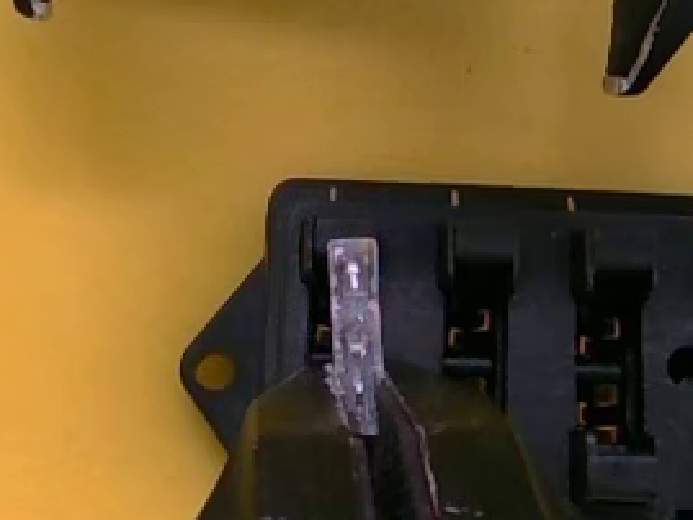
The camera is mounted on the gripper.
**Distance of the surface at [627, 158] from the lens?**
From the viewpoint of this photo, the surface at [627, 158] is 14.3 cm away.

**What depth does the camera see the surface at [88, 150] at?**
The surface at [88, 150] is at a depth of 13.2 cm.

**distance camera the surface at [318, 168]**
From the viewpoint of this photo, the surface at [318, 168] is 13.6 cm away.

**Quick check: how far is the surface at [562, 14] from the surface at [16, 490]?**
The straight-line distance between the surface at [562, 14] and the surface at [16, 490] is 10.0 cm.

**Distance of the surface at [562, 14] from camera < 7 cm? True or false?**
False

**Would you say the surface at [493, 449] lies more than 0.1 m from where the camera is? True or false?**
False

